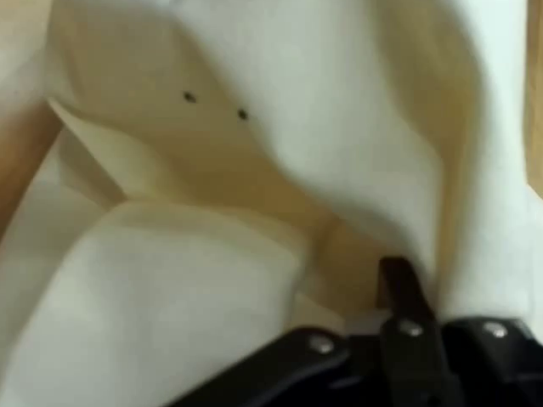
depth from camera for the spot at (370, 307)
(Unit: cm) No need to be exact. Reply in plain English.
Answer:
The spot at (370, 307) is at a depth of 16cm.
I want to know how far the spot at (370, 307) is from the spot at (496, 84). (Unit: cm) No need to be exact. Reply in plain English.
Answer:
Going straight from the spot at (370, 307) to the spot at (496, 84) covers 6cm.
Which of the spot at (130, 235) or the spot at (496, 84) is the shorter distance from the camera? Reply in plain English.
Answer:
Measured from the camera, the closer of the spot at (130, 235) and the spot at (496, 84) is the spot at (496, 84).
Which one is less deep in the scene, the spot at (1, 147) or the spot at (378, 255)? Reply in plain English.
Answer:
Weighing the spot at (1, 147) against the spot at (378, 255) for camera distance, the nearer is the spot at (378, 255).
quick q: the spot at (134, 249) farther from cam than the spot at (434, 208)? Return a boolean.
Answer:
true
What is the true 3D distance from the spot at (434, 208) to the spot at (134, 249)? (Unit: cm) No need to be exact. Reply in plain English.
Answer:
The distance of the spot at (434, 208) from the spot at (134, 249) is about 8cm.
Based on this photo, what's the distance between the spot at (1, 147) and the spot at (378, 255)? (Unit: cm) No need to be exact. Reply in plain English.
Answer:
The Euclidean distance from the spot at (1, 147) to the spot at (378, 255) measures 14cm.
